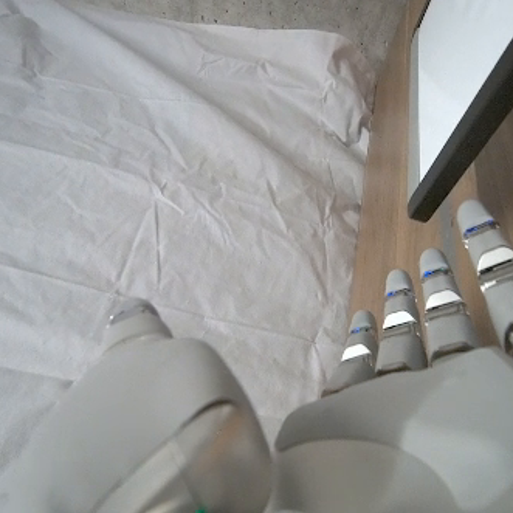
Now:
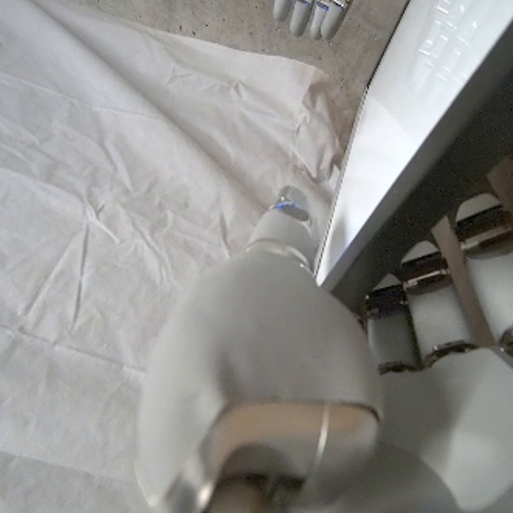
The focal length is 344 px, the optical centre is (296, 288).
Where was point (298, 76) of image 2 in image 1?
[321, 46]
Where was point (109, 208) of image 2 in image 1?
[171, 185]
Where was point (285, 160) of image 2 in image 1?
[316, 128]
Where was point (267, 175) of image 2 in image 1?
[301, 144]
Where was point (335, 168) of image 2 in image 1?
[364, 130]
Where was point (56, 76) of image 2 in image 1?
[104, 76]
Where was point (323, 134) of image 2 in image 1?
[349, 97]
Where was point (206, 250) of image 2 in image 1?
[260, 213]
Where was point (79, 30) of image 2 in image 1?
[115, 32]
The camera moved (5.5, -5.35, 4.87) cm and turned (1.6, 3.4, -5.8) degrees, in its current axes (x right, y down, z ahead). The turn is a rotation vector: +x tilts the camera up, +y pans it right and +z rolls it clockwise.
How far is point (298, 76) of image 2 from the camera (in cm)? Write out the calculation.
Same point in image 1: (321, 46)
Lens distortion: small, but non-square pixels can throw off triangulation
Depth by eye ≈ 76.6 cm
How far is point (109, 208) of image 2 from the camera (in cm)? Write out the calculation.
Same point in image 1: (171, 185)
Lens distortion: small, but non-square pixels can throw off triangulation
Depth by eye ≈ 52.1 cm
